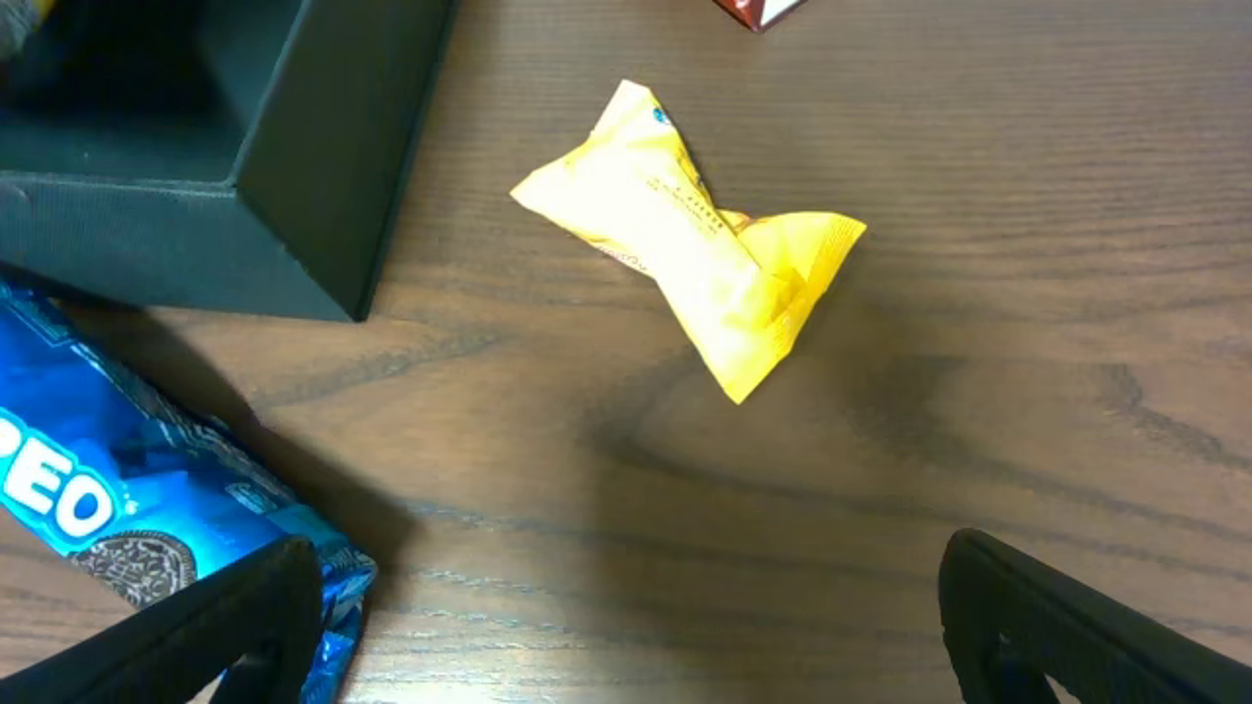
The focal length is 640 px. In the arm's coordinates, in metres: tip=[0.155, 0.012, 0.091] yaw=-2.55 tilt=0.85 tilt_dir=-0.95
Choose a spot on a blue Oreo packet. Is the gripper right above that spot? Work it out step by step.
Blue Oreo packet: at (137, 487)
Going straight down, the gripper lands at: (629, 607)
Error right in the image: about -0.129 m
Error up in the image: about 0.027 m
Image right, in the arm's axes = (cos(yaw), sin(yaw)) = (cos(-2.55), sin(-2.55)) = (-0.830, -0.558)
Image up, in the arm's axes = (-sin(yaw), cos(yaw)) = (0.558, -0.830)
Move = error right * image right + error up * image up = -0.129 * (-0.830, -0.558) + 0.027 * (0.558, -0.830) = (0.122, 0.050) m
Target = tip + move = (0.155, 0.012) + (0.122, 0.050) = (0.277, 0.062) m
Distance to move = sqrt(0.122^2 + 0.050^2) = 0.132 m
Lined up (within 0.02 m)? 0.132 >= 0.02, so no
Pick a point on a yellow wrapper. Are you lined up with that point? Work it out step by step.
Yellow wrapper: at (740, 270)
Going straight down, the gripper lands at: (629, 607)
Error right in the image: about 0.033 m
Error up in the image: about 0.091 m
Image right, in the arm's axes = (cos(yaw), sin(yaw)) = (cos(-2.55), sin(-2.55)) = (-0.830, -0.558)
Image up, in the arm's axes = (-sin(yaw), cos(yaw)) = (0.558, -0.830)
Move = error right * image right + error up * image up = 0.033 * (-0.830, -0.558) + 0.091 * (0.558, -0.830) = (0.023, -0.094) m
Target = tip + move = (0.155, 0.012) + (0.023, -0.094) = (0.178, -0.082) m
Distance to move = sqrt(0.023^2 + (-0.094)^2) = 0.097 m
Lined up (within 0.02 m)? 0.097 >= 0.02, so no
